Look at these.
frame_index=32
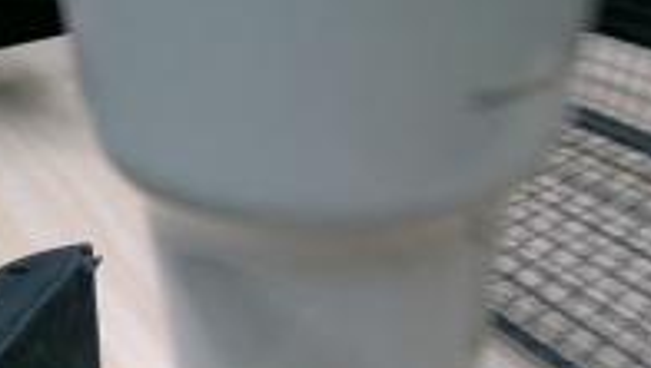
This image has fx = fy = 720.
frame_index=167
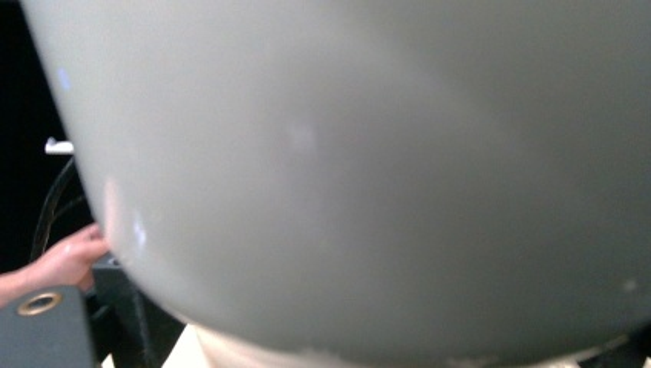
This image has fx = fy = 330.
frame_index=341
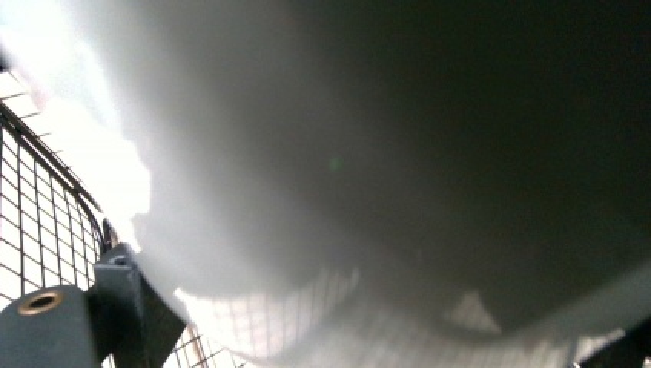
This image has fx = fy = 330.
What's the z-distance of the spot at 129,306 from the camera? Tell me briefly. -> 7cm from the camera.
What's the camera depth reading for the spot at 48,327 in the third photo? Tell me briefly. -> Its depth is about 6cm.
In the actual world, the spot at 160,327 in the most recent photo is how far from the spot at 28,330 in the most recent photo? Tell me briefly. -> That's roughly 2cm.
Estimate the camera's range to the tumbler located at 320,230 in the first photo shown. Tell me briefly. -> Maybe 13cm.
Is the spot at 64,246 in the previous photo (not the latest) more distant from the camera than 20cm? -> Yes.
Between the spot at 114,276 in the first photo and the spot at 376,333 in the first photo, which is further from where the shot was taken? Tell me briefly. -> It's the spot at 114,276 in the first photo.
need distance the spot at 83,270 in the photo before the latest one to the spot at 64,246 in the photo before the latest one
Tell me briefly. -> ~3cm
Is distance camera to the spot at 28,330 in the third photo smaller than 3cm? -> No.
